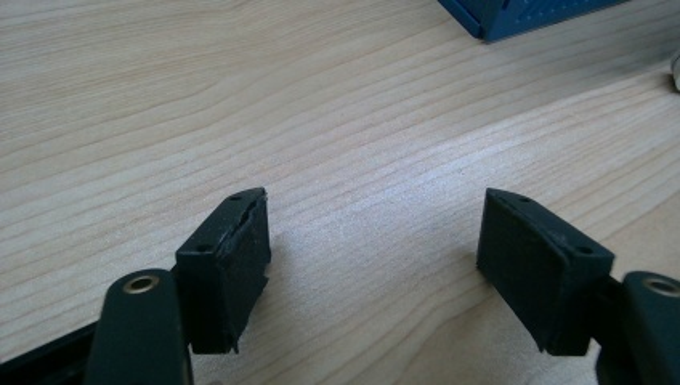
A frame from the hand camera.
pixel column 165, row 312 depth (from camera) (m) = 0.054
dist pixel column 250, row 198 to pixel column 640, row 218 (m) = 0.123
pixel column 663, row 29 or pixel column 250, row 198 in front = pixel column 250, row 198
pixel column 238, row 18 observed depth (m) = 0.167
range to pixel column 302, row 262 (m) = 0.106
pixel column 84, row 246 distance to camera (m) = 0.109
